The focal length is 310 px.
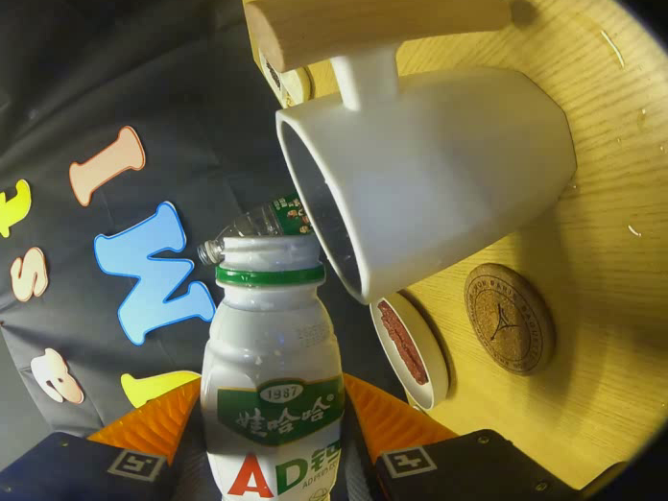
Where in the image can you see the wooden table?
[623,85]

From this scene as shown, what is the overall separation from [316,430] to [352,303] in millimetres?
652

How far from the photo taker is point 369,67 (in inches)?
3.15

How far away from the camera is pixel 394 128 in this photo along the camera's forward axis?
0.298 feet

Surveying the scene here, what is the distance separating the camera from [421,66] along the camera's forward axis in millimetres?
189

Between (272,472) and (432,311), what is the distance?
12.71 inches

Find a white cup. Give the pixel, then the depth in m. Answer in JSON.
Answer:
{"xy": [432, 172], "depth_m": 0.093}

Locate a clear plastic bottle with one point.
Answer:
(254, 227)

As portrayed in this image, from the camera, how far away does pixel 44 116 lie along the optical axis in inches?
23.57

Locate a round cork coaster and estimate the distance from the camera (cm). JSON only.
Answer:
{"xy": [509, 320], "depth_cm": 20.4}

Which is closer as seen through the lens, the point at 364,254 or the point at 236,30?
the point at 364,254

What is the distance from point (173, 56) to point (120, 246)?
0.699 m

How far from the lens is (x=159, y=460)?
0.058m

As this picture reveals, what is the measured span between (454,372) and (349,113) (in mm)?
378

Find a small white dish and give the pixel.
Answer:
(413, 353)

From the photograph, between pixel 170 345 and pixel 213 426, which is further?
pixel 170 345

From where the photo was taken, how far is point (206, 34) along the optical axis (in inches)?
26.93

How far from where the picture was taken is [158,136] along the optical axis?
2.405ft

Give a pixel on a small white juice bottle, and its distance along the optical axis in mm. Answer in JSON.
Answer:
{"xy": [272, 394], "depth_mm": 93}

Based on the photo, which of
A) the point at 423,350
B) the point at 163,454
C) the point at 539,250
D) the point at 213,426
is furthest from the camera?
the point at 423,350

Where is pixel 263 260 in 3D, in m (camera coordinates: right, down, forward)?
(-0.023, 0.004, 0.102)

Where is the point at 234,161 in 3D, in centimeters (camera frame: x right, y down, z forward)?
(-24.9, -26.5, 75.2)

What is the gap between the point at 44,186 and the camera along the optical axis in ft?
2.253
